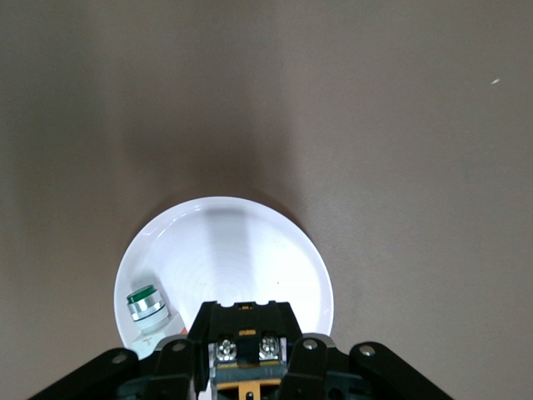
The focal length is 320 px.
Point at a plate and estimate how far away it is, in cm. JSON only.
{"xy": [228, 250], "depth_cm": 27.4}
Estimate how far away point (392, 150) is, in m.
0.27
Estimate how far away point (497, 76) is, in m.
0.26
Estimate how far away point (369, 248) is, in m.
0.28
